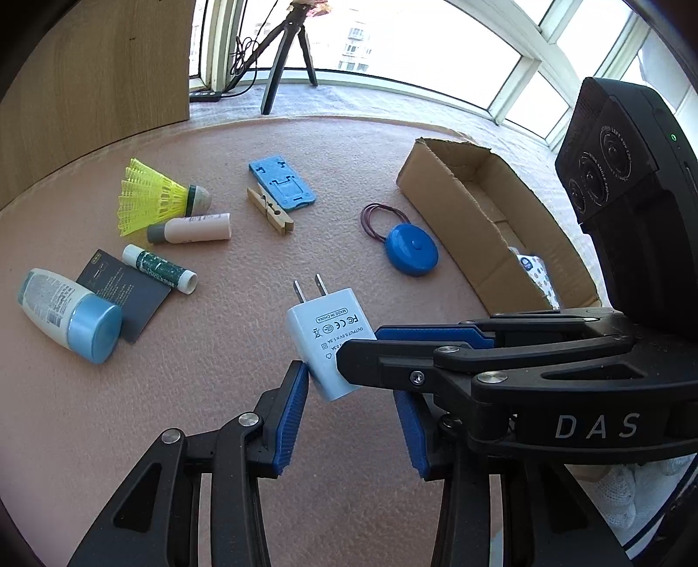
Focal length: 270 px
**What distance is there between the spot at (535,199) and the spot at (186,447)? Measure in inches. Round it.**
About 16 in apart.

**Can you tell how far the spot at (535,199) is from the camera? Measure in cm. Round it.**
Looks like 28 cm.

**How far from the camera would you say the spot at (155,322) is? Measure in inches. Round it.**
Roughly 6 in.

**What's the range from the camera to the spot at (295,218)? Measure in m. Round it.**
About 0.22 m from the camera.

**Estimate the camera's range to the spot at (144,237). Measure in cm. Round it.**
Approximately 17 cm.

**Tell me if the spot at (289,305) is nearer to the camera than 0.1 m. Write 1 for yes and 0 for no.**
0

